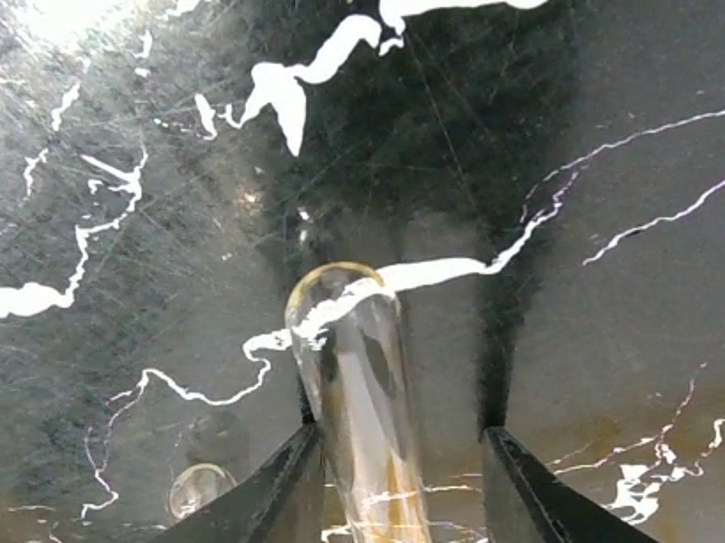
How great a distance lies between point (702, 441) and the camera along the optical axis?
5.85 inches

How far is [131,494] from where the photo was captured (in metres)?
0.175

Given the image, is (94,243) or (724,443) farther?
(724,443)

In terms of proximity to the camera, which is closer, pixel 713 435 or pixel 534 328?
pixel 534 328

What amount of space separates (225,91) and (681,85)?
0.059m

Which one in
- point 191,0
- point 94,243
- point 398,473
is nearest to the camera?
point 191,0

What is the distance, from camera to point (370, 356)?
0.406 ft

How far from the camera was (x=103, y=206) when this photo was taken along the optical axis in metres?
0.107

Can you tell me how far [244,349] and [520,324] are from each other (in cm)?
5.1

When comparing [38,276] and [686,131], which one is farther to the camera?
[38,276]

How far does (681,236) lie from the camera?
10.6 centimetres

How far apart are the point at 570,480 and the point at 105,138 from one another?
3.07 inches

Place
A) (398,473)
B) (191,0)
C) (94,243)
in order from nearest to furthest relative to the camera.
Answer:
(191,0) < (94,243) < (398,473)

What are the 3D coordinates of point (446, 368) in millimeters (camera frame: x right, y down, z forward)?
(16, 19, 133)

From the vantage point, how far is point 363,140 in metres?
0.097

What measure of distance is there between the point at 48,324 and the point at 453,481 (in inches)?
3.80

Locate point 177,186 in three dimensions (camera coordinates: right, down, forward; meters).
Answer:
(-0.027, -0.012, 0.104)

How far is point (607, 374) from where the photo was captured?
0.434 feet

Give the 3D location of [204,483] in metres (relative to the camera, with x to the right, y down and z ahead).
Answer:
(-0.020, 0.028, 0.090)

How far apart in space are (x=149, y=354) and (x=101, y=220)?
0.111 feet

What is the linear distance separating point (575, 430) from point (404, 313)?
0.178 feet

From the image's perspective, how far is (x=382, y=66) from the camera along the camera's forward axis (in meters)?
0.089

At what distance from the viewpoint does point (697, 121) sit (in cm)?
9.2
